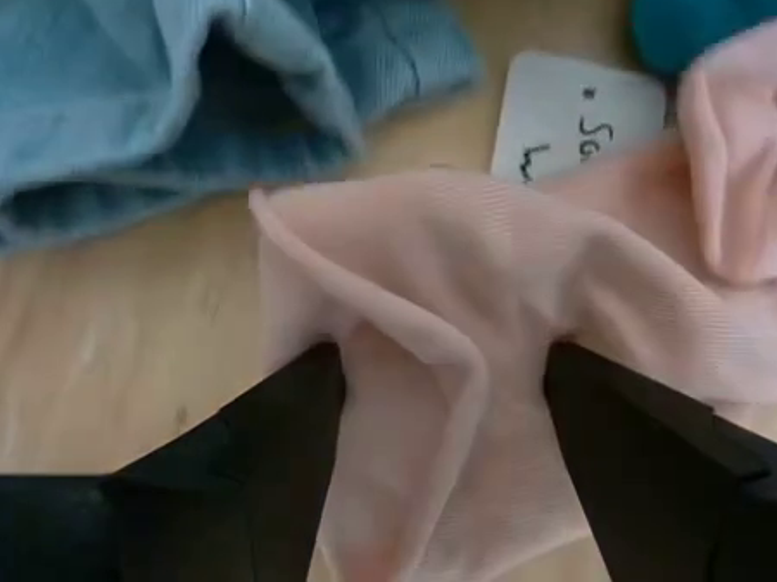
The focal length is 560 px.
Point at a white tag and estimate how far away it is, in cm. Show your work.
Position in the image: (586, 107)
Edge pixels: (501, 112), (654, 139)
Apparent size = √((654 − 501)² + (139 − 112)²) = 155 px
Real size ≈ 3.3 cm
Depth = focal length × real size / apparent size = 560 × 3.3 / 155 = 11.9 cm
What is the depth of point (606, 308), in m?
0.103
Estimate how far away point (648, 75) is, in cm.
12.2
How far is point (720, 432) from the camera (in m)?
0.066
